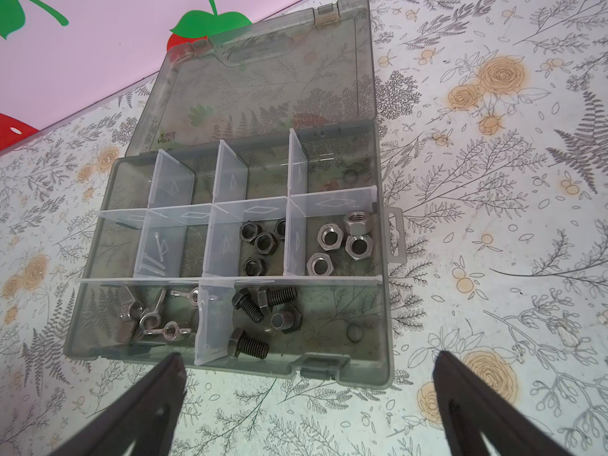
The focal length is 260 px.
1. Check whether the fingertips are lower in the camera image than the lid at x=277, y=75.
yes
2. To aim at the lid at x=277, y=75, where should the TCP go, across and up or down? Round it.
5 centimetres left / 10 centimetres up
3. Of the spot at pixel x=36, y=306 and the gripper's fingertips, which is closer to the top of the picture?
the spot at pixel x=36, y=306
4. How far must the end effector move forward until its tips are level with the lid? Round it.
32 centimetres
